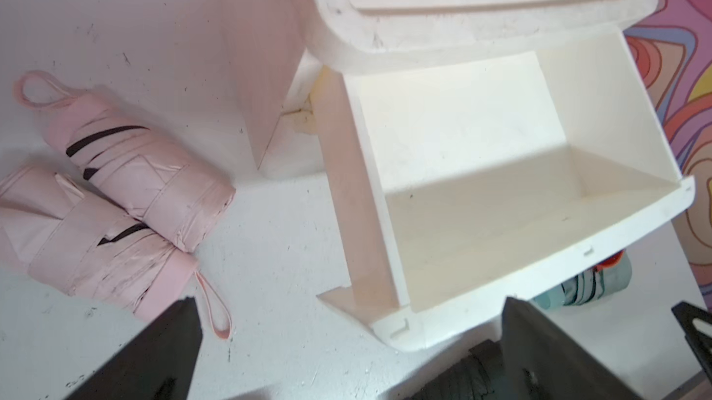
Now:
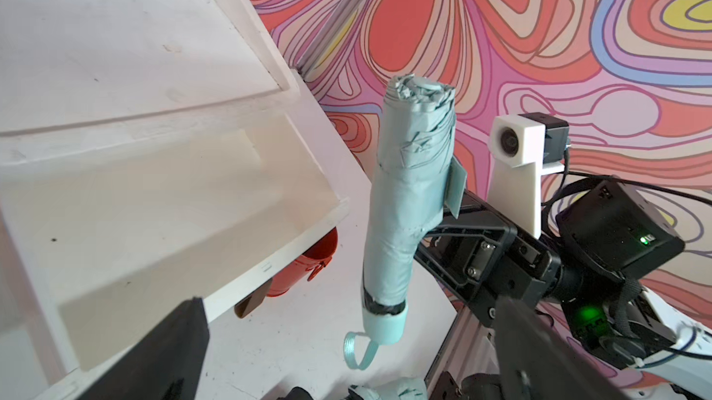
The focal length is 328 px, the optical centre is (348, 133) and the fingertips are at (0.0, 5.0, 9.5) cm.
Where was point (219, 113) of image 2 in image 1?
[563, 18]
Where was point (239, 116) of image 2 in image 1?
[583, 26]
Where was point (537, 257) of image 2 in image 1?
out of view
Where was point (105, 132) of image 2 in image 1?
[450, 26]
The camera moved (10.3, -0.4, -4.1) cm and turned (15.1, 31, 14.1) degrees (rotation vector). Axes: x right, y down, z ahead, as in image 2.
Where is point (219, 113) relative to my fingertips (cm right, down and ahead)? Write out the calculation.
In image 1: (563, 18)
Lens distortion: small
Corrected for the turn = (563, 18) rotated by (-15.1, -31, -14.1) degrees = (339, 100)
Shift in x = 339 - 219 = 120 px
Pixels from centre = 339 - 348 = -9 px
Depth = (focal length · move right - pixels from centre · move ahead) / shift = (328 · 10.3 - (-9) · (-4.1)) / 120 = (3378.4 - 36.9) / 120 = 3341.5 / 120 = 27.8 cm
Right of the camera = (x - centre x) · depth / focal length = (219 - 348) · 27.8 / 328 = -10.9 cm
Down from the camera = (y - centre y) · depth / focal length = (113 - 133) · 27.8 / 328 = -1.7 cm
Offset = (right, down, depth) - fingertips = (-10.9, -1.7, 27.8) - (0.0, 5.0, 9.5) = (-10.9, -6.7, 18.3) cm
Would closing now pinch that exact spot? no
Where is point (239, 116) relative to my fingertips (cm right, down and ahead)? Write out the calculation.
In image 1: (583, 26)
Lens distortion: small
Corrected for the turn = (583, 26) rotated by (-15.1, -31, -14.1) degrees = (354, 104)
Shift in x = 354 - 239 = 115 px
Pixels from centre = 354 - 348 = 6 px
Depth = (focal length · move right - pixels from centre · move ahead) / shift = (328 · 10.3 - 6 · (-4.1)) / 115 = (3378.4 - (-24.6)) / 115 = 3403 / 115 = 29.6 cm
Right of the camera = (x - centre x) · depth / focal length = (239 - 348) · 29.6 / 328 = -9.8 cm
Down from the camera = (y - centre y) · depth / focal length = (116 - 133) · 29.6 / 328 = -1.5 cm
Offset = (right, down, depth) - fingertips = (-9.8, -1.5, 29.6) - (0.0, 5.0, 9.5) = (-9.8, -6.5, 20.1) cm
Would closing now pinch that exact spot? no
